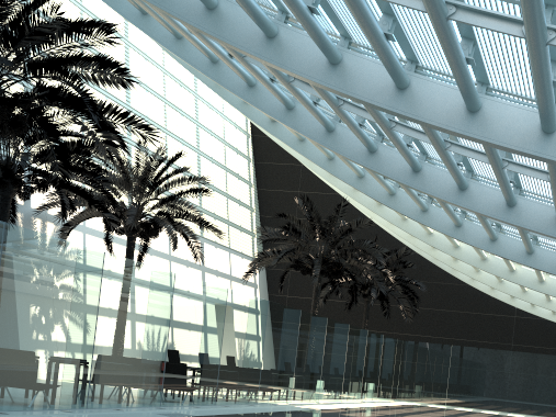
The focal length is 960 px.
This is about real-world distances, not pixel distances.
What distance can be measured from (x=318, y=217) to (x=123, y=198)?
6.43 metres

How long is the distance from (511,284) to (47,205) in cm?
1748

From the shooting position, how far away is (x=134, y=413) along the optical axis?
53.9ft

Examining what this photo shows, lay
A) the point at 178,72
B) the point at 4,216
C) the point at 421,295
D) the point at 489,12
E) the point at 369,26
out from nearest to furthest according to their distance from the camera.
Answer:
the point at 489,12, the point at 369,26, the point at 4,216, the point at 178,72, the point at 421,295

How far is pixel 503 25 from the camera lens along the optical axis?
8.94 m

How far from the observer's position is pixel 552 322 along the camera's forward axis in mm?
40663

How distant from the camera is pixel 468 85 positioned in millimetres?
10916

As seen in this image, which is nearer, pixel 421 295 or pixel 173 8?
pixel 173 8

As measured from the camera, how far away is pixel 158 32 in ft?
67.2

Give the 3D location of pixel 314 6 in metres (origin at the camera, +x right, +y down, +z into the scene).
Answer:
(0.43, -2.28, 11.34)

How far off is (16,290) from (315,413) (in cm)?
1115

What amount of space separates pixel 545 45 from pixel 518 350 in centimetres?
3393

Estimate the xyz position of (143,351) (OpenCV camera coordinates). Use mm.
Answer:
(-2501, 2661, 17770)

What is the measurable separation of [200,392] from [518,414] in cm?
2266

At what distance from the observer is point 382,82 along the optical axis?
12.3m

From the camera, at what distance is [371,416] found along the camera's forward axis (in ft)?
80.9

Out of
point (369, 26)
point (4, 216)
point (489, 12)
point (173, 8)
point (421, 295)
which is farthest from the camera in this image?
point (421, 295)

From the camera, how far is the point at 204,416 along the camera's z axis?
701 inches

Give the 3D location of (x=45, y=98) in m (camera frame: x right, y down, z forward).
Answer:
(-3.36, -1.55, 14.53)

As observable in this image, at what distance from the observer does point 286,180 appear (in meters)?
45.7

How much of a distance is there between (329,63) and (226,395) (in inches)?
442

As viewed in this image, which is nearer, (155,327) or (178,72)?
(155,327)

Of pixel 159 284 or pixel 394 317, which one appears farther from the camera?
pixel 394 317
